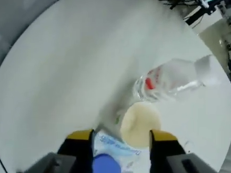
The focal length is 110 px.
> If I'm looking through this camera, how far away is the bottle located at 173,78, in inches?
4.7 in.
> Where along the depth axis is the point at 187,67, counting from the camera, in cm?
Roughly 10.7 cm from the viewpoint.
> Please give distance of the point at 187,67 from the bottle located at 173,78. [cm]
My estimate is 2.2 cm.
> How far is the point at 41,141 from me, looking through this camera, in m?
The point at 41,141 sits about 0.173 m away.
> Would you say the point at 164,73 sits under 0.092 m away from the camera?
no
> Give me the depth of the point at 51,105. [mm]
The depth is 193 mm.
